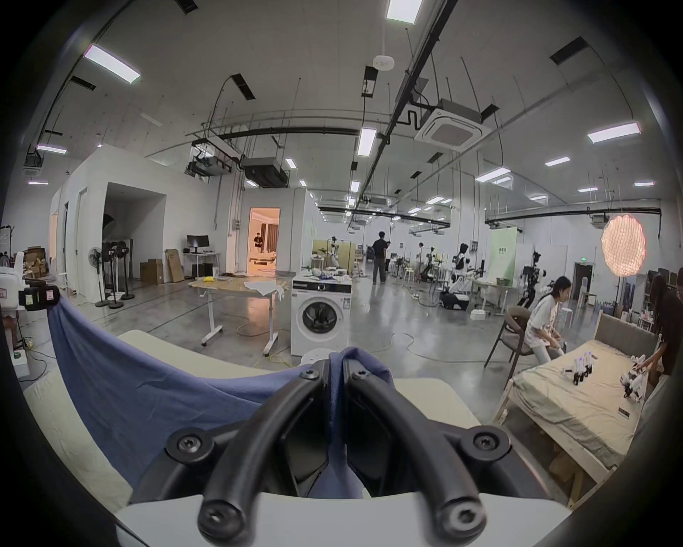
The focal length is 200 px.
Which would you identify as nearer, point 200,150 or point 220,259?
point 200,150

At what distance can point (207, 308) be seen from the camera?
3017mm

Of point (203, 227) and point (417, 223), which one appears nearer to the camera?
point (203, 227)

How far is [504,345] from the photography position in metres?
2.31

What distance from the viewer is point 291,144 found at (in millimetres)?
6786

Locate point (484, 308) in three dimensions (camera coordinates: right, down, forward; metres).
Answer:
(3.674, 0.892, 4.321)

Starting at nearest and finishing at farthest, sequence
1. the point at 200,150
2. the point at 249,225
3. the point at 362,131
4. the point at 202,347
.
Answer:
the point at 202,347, the point at 362,131, the point at 200,150, the point at 249,225

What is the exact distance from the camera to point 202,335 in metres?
2.07

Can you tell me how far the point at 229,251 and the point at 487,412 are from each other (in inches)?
285.26

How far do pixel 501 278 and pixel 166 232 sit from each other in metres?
8.51

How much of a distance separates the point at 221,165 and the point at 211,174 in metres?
0.80

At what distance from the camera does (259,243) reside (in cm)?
697.8

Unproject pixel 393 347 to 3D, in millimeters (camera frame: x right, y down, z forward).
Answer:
(661, 929, 2424)

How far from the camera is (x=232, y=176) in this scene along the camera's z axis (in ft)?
18.25

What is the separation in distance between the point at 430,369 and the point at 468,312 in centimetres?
294.1

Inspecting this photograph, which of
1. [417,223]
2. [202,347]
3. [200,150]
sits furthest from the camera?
[417,223]

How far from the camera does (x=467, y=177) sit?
18.578 ft

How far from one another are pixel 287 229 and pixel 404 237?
4.55 m

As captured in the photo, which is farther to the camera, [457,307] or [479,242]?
[479,242]

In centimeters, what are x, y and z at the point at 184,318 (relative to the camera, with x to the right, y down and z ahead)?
(-238.1, 66.9, 240.4)

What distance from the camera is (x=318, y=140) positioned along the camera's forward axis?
6.50 meters

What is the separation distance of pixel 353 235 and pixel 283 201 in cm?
305.7

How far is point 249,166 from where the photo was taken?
4849 millimetres
